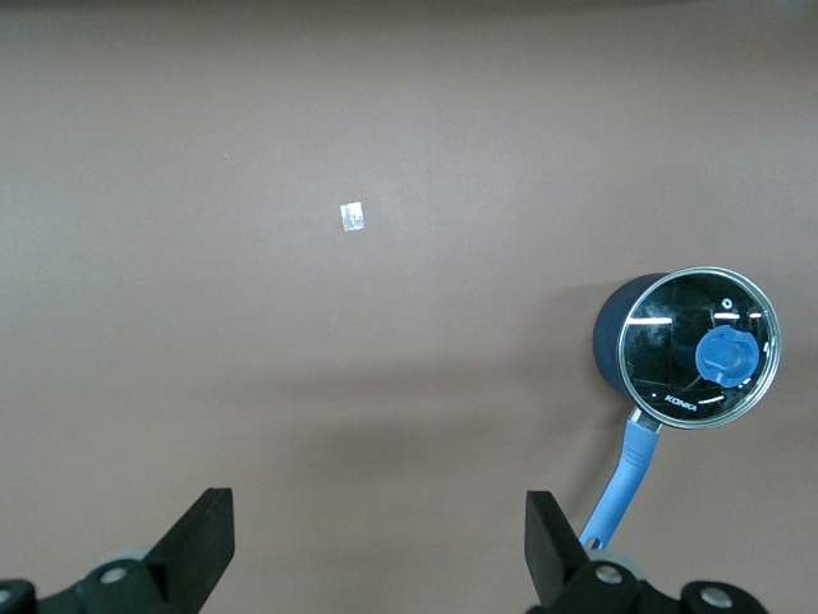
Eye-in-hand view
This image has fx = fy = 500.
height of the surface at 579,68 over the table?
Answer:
0.0 cm
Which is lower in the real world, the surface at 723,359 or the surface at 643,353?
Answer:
the surface at 643,353
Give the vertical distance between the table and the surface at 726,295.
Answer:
6.7 cm
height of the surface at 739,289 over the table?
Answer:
6.9 cm
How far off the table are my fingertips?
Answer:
42.8 cm
